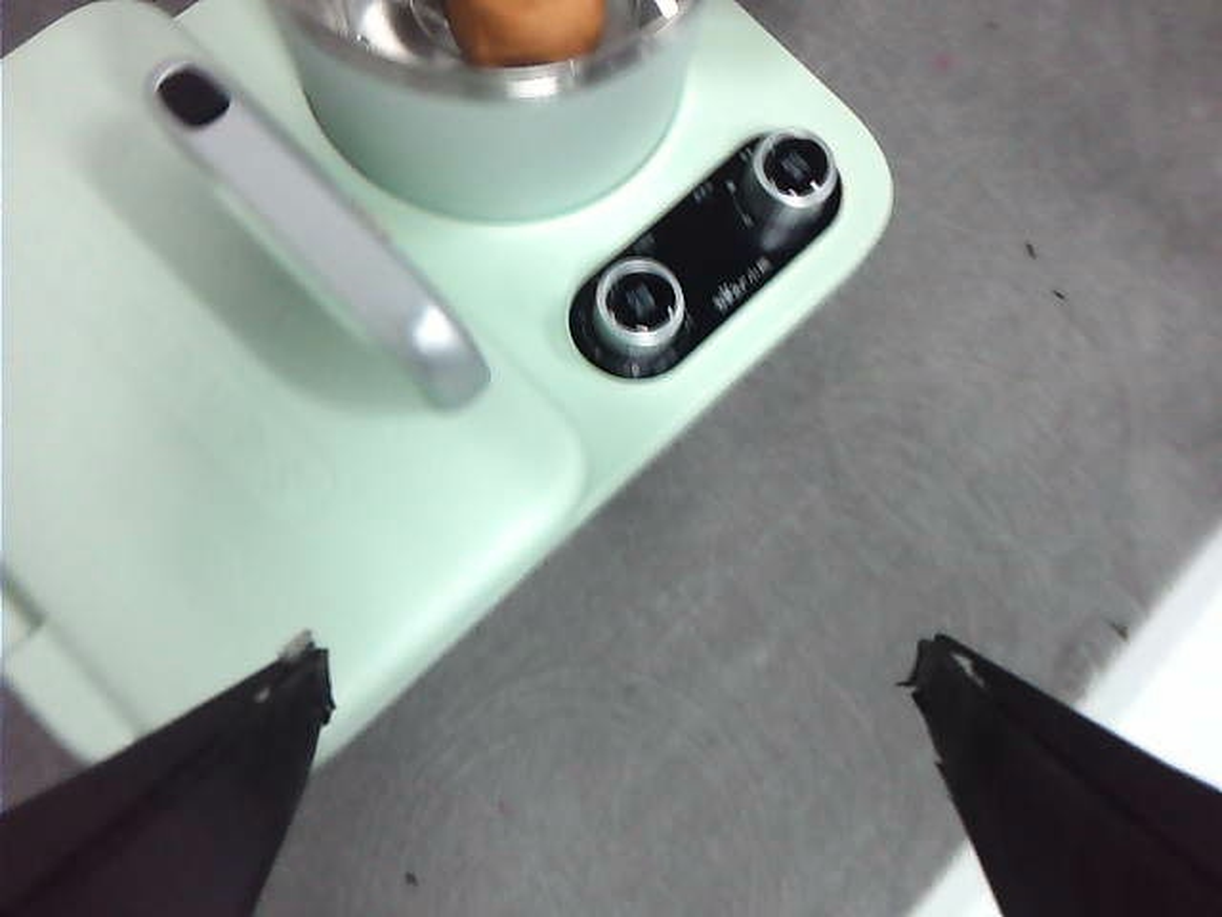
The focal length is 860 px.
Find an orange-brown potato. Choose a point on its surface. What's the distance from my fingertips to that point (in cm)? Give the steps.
Where the fingertips would meet: pixel (632, 667), depth ≈ 12.3 cm
Orange-brown potato: pixel (499, 33), depth ≈ 28.9 cm
Ahead = object depth − fingertip depth = 28.9 − 12.3 = 16.6 cm
Right of the fingertips ≈ -4.3 cm
Down from the fingertips ≈ -17.1 cm
Total distance = √(ahead² + right² + down²) = √(16.6² + (-4.3)² + (-17.1)²) = 24.2 cm
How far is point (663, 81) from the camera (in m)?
0.311
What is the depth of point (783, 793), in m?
0.362
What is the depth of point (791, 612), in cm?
38.0
